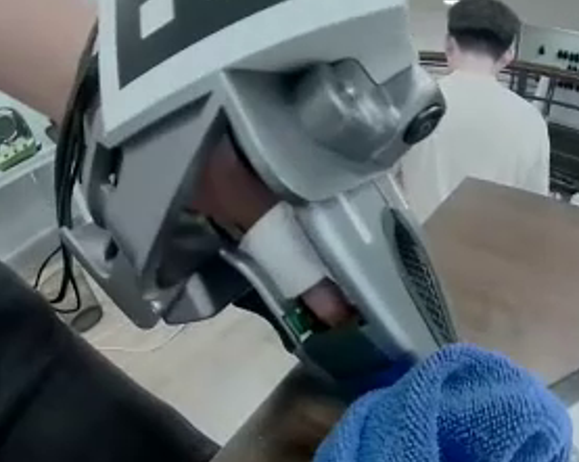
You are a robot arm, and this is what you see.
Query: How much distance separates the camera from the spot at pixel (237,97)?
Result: Approx. 6.2 cm.
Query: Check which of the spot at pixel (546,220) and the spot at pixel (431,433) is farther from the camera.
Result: The spot at pixel (546,220).
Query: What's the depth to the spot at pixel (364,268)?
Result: Approx. 7.5 cm.
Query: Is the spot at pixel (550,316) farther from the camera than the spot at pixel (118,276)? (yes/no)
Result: Yes.
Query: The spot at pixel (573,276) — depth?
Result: Approx. 19.1 cm.
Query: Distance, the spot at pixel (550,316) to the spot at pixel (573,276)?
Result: Approx. 6.7 cm.
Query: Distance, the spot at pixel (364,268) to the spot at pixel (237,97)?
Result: Approx. 4.6 cm.
